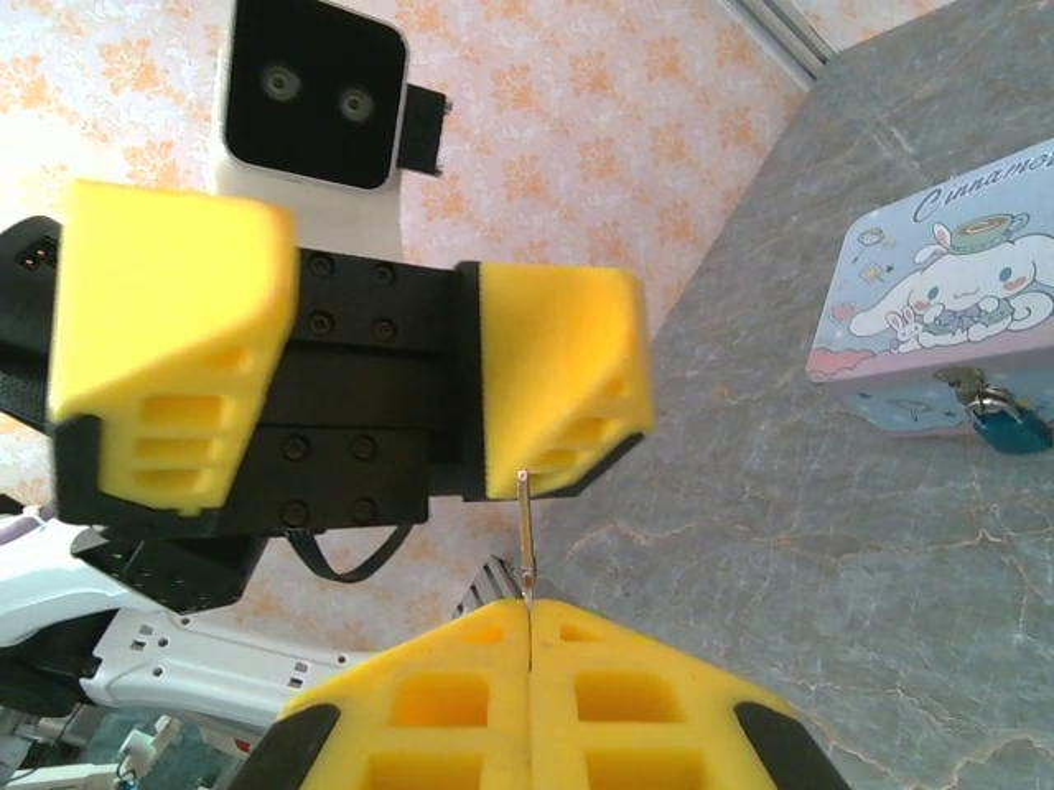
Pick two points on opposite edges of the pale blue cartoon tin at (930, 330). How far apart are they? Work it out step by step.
Actual span: about 14.3 cm
Opposite edges: (930, 190), (930, 435)
Span in the image = 435 - 190 = 245 px
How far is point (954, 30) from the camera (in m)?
0.57
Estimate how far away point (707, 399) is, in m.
0.59
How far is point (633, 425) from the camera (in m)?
0.13
